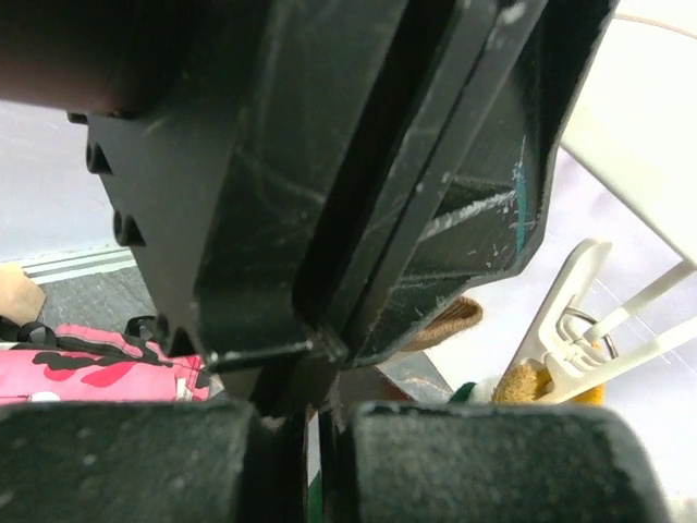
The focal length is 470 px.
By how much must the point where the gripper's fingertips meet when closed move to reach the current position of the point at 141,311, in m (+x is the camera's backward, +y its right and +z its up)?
(-0.395, -0.236, -0.042)

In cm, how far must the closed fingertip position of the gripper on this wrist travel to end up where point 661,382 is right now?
47.0

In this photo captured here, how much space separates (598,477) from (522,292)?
0.576 metres

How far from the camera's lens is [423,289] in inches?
3.48

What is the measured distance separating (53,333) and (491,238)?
50.3 cm

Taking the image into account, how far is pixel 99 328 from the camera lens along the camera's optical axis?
508 millimetres

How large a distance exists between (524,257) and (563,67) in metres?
0.048

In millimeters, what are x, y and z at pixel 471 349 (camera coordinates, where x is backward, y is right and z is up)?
(-641, 163, -118)

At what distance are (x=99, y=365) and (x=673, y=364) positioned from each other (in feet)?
1.813

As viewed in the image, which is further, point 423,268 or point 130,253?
point 130,253

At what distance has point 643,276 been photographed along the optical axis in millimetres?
476

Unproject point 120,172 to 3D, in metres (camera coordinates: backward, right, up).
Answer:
(-0.062, -0.031, 0.012)

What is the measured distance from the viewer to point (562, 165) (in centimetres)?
51.1

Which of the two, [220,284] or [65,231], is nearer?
[220,284]

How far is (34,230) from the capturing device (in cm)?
55.9

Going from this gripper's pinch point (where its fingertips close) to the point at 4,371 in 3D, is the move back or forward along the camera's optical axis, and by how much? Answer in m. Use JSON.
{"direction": "forward", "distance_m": 0.248}

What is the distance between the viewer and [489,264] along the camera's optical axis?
10.2 centimetres

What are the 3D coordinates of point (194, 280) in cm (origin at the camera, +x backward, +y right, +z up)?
(-4.7, -1.6, -0.2)

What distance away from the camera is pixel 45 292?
0.515 metres

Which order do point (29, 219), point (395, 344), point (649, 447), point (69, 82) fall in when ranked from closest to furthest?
point (69, 82)
point (395, 344)
point (649, 447)
point (29, 219)

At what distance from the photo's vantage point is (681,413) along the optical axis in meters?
0.471

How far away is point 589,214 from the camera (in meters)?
0.502

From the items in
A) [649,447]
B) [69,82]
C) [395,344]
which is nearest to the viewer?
[69,82]

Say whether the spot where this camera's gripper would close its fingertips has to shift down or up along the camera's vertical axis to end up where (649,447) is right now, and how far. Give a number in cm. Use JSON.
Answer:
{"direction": "down", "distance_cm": 17.3}

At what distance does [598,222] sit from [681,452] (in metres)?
0.238

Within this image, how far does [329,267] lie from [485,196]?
1.54 inches

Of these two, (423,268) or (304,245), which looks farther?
(423,268)
